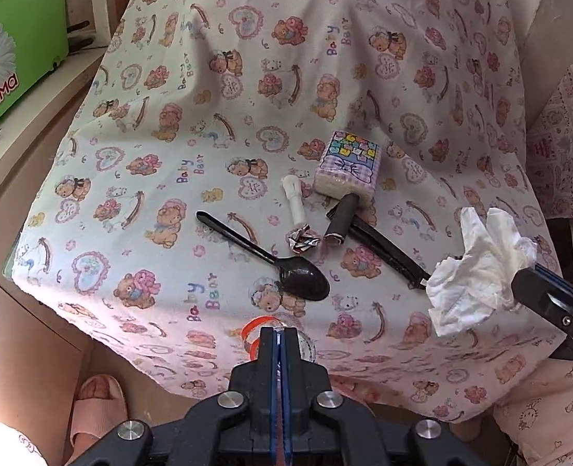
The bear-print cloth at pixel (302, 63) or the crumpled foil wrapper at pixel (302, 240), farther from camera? the bear-print cloth
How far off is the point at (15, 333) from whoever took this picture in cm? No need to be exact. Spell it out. twenty-eight centimetres
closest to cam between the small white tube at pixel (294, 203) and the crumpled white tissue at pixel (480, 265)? the crumpled white tissue
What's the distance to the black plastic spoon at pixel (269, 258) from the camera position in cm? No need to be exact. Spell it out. twenty-three centimetres
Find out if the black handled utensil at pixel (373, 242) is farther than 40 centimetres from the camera nope
